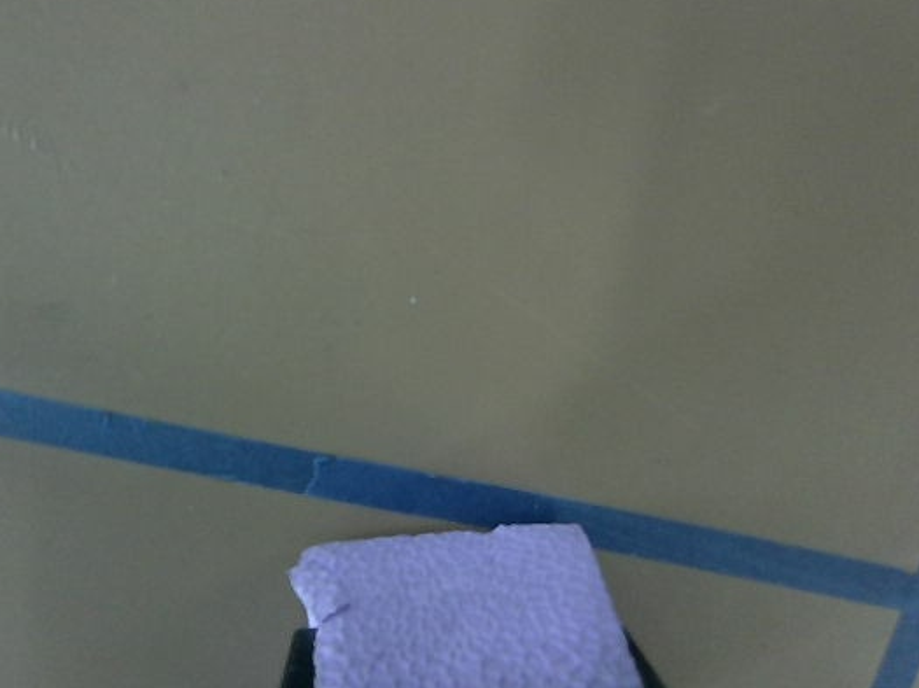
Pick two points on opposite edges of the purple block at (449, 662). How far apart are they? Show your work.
True size ≈ 5.3 cm
Endpoints: (315, 662), (632, 662)
Size in the image = 632 - 315 = 317 px
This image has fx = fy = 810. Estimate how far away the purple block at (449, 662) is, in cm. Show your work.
Depth = focal length × true size / size in the image = 810 × 5.3 / 317 = 13.5 cm
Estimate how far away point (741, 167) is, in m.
0.16
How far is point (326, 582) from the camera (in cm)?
15.2
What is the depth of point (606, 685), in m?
0.13
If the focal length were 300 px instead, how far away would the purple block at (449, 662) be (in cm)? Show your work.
Depth = focal length × true size / size in the image = 300 × 5.3 / 317 = 5.0 cm
